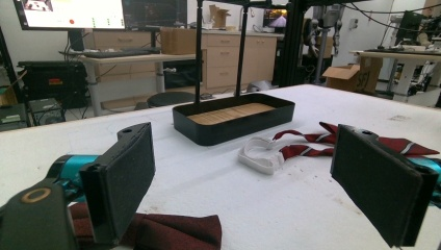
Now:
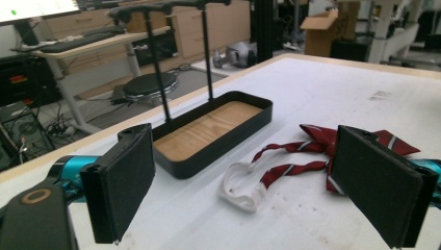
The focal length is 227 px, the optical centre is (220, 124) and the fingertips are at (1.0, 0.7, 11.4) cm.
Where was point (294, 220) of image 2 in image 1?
[310, 185]
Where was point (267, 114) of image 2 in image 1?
[289, 112]
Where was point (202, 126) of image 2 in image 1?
[226, 114]
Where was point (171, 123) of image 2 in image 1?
[198, 105]
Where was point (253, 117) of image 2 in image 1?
[275, 110]
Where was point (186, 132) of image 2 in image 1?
[211, 115]
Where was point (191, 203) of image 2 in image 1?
[211, 161]
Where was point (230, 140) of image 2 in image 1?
[252, 126]
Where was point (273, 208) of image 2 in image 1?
[289, 174]
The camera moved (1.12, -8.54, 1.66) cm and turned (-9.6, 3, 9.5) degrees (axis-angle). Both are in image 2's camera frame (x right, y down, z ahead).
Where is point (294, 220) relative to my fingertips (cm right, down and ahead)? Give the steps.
In image 1: (310, 185)
Lens distortion: small
Corrected for the turn = (310, 185) rotated by (9.6, -3, -9.5) degrees = (300, 131)
Parallax in y = 131 - 220 = -89 px
Pixels from centre = 131 - 124 = 7 px
Depth = (focal length × move down - pixels from centre × move ahead) / parallax = (227 × (-8.54) - 7 × 1.66) / (-89) = (-1938.58 - 11.62) / (-89) = -1950.2 / (-89) = 21.9 cm
Right of the camera = (x - centre x) × depth / focal length = (294 - 220) × 21.9 / 227 = 7.1 cm
Down from the camera = (y - centre y) × depth / focal length = (220 - 124) × 21.9 / 227 = 9.3 cm
Offset = (right, down, depth) - fingertips = (7.1, 9.3, 21.9) - (1.0, 0.7, 11.4) = (6.1, 8.6, 10.5) cm
Is that point where the fingertips would close? no
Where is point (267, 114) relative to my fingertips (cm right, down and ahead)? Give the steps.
In image 1: (289, 112)
Lens distortion: small
Corrected for the turn = (289, 112) rotated by (9.6, -3, -9.5) degrees = (272, 63)
Parallax in y = 63 - 114 = -51 px
Pixels from centre = 63 - 124 = -61 px
Depth = (focal length × move down - pixels from centre × move ahead) / parallax = (227 × (-8.54) - (-61) × 1.66) / (-51) = (-1938.58 - (-101.26)) / (-51) = -1837.32 / (-51) = 36.0 cm
Right of the camera = (x - centre x) × depth / focal length = (267 - 220) × 36.0 / 227 = 7.5 cm
Down from the camera = (y - centre y) × depth / focal length = (114 - 124) × 36.0 / 227 = -1.6 cm
Offset = (right, down, depth) - fingertips = (7.5, -1.6, 36.0) - (1.0, 0.7, 11.4) = (6.5, -2.3, 24.6) cm
Is that point where the fingertips would close? no
